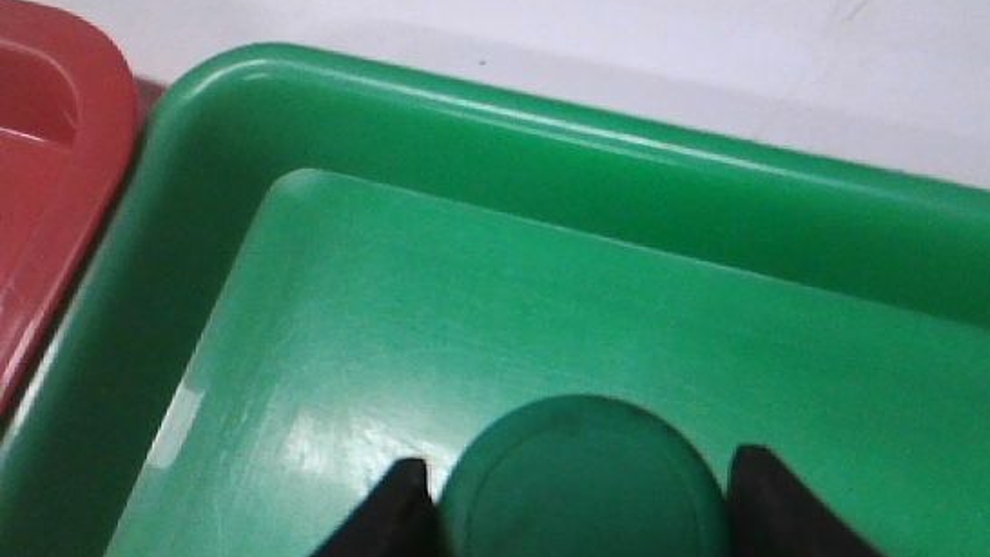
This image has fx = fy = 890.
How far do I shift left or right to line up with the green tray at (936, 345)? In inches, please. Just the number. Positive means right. +3.0
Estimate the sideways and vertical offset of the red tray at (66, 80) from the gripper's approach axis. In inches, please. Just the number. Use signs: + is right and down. -4.7, -1.6
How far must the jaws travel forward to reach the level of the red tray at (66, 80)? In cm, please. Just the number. 11.0
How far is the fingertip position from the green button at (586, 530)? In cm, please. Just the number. 0.6
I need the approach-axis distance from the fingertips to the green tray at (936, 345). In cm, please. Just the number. 8.0
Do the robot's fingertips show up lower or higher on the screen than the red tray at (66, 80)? lower
